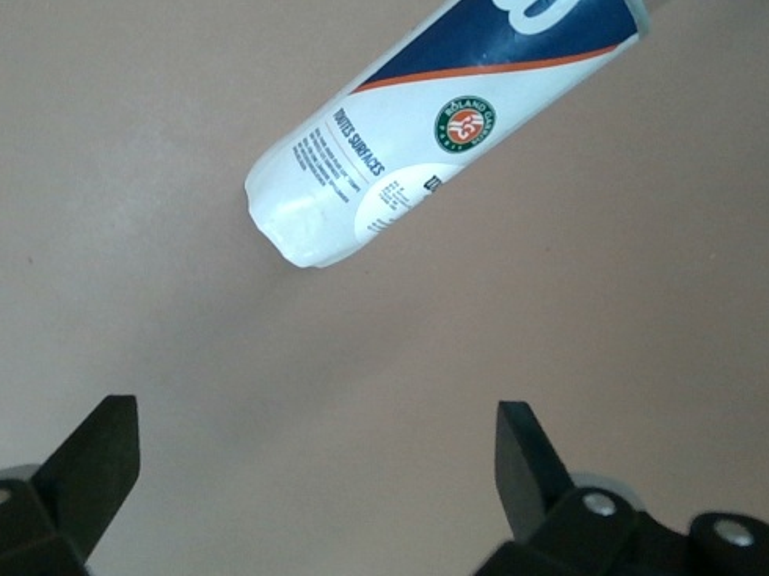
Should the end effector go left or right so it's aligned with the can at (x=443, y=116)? Right.
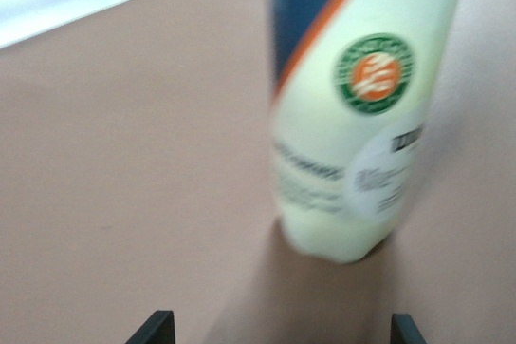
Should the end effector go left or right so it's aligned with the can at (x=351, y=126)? Right.
